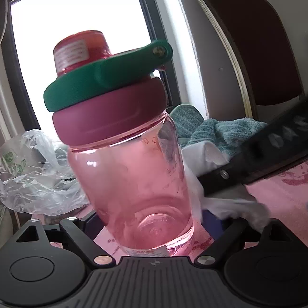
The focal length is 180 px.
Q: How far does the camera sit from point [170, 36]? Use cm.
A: 49.2
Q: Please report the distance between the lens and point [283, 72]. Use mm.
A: 415
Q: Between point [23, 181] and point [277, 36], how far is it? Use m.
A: 0.800
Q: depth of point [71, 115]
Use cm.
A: 7.4
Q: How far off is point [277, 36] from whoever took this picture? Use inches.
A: 15.4
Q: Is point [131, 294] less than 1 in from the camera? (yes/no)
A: No
